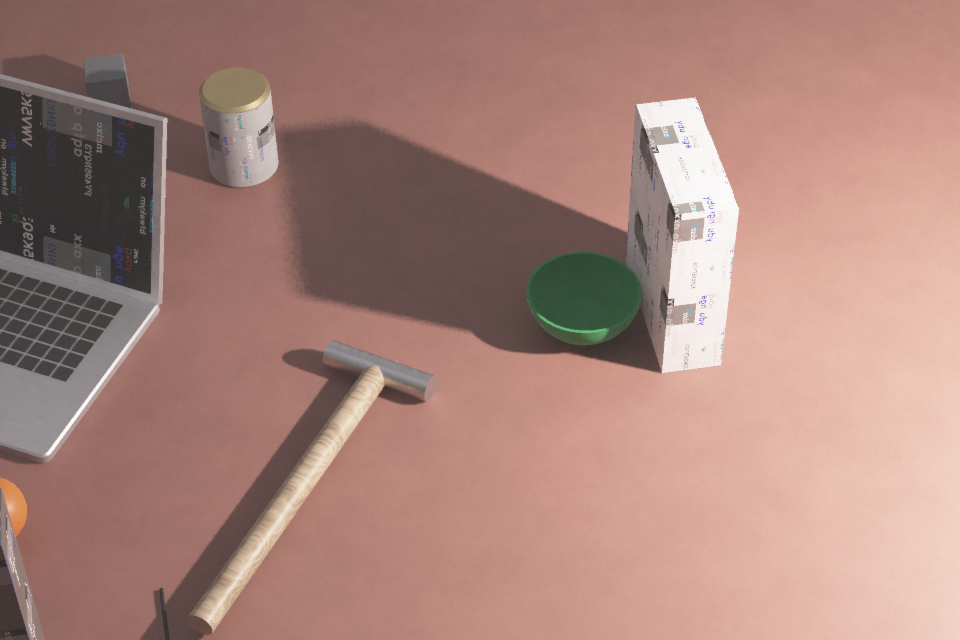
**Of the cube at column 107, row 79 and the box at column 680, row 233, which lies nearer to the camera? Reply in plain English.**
Of the cube at column 107, row 79 and the box at column 680, row 233, the lower depth value goes to the box.

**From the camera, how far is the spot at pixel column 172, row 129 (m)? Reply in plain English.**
The scene depth at the spot at pixel column 172, row 129 is 2.15 metres.

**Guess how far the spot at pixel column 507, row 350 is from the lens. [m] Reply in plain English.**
The spot at pixel column 507, row 350 lies at roughly 1.91 metres from the camera.

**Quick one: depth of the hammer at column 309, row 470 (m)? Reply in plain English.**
As far as I can tell, the hammer at column 309, row 470 is 1.77 metres from the camera.

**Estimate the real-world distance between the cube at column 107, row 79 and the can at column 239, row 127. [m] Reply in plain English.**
A straight line from the cube at column 107, row 79 to the can at column 239, row 127 would be 0.21 metres long.

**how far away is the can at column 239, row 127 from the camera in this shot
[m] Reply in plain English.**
The can at column 239, row 127 is at a depth of 2.01 metres.

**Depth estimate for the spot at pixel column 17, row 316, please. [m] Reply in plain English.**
The z-distance from the camera to the spot at pixel column 17, row 316 is 1.93 metres.

